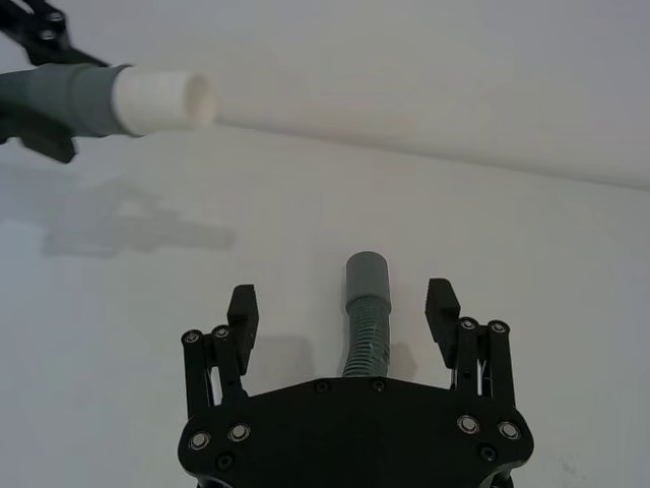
how much farther the surface at (x=544, y=449) is than the surface at (x=53, y=108)	7.8 centimetres.
the surface at (x=613, y=371) depth from viewpoint	24.9 centimetres.
the surface at (x=166, y=440) camera depth	22.5 centimetres.
3D distance between the surface at (x=56, y=227) and the surface at (x=53, y=108)	25.0 centimetres.
the surface at (x=20, y=26) z-depth	15.1 centimetres.
